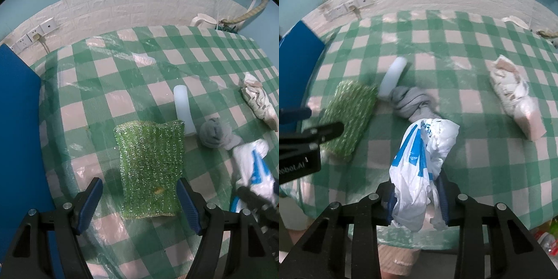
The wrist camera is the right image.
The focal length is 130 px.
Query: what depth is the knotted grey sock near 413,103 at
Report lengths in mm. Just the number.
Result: 133
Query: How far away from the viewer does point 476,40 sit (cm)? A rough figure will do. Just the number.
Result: 17
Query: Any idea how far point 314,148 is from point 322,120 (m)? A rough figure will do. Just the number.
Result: 0.11
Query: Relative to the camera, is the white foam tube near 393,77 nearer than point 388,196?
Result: No
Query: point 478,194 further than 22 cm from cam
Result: No
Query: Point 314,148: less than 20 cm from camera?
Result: Yes
